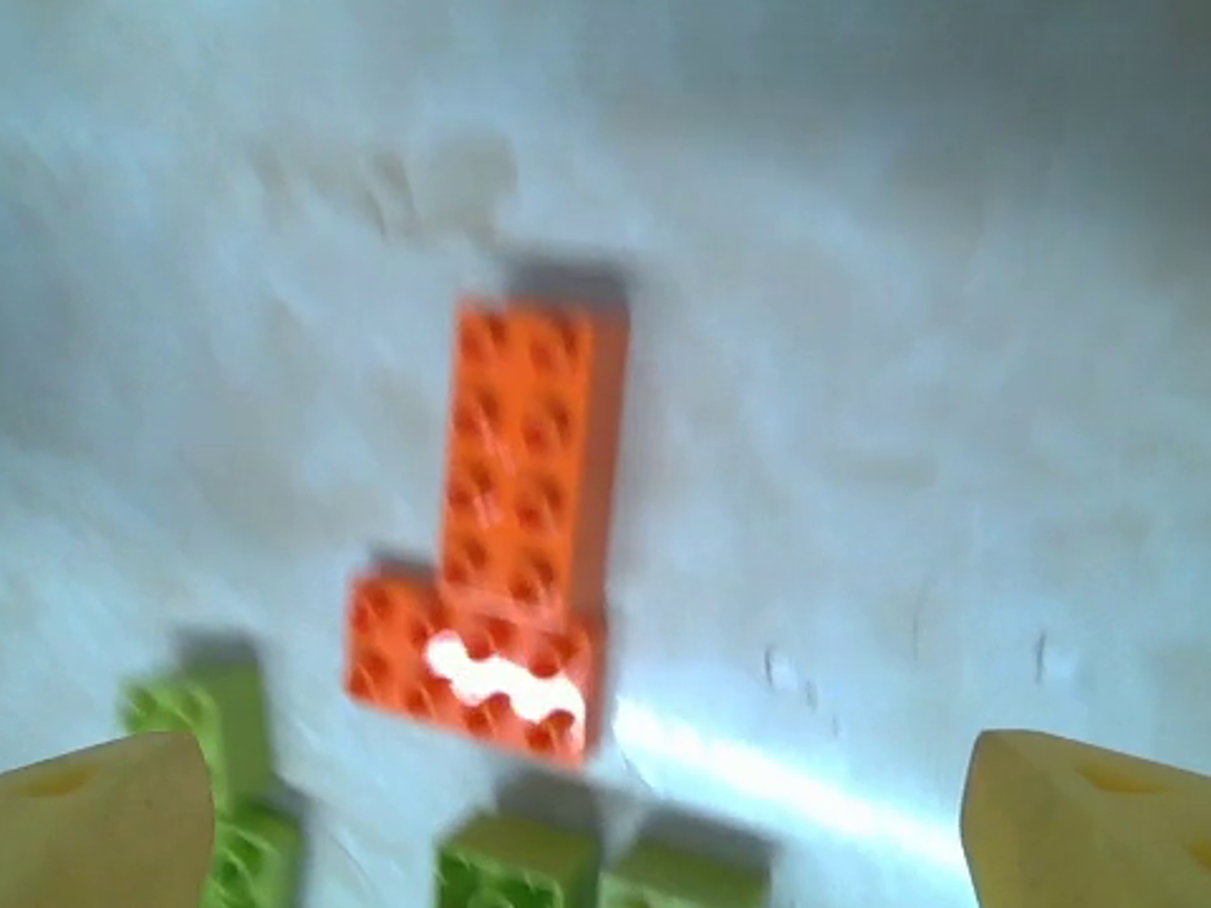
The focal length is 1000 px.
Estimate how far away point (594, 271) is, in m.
0.214
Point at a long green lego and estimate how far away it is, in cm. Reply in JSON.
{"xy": [515, 881], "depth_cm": 21.6}
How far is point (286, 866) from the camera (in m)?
0.256
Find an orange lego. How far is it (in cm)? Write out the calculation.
Location: (538, 384)
Edge pixels: (517, 619), (545, 307)
Size in pixels = √((545 − 517)² + (619 − 307)²) = 313 px
True size ≈ 6.5 cm
Depth = focal length × true size / size in pixels = 1000 × 6.5 / 313 = 20.8 cm
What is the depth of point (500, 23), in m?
0.218
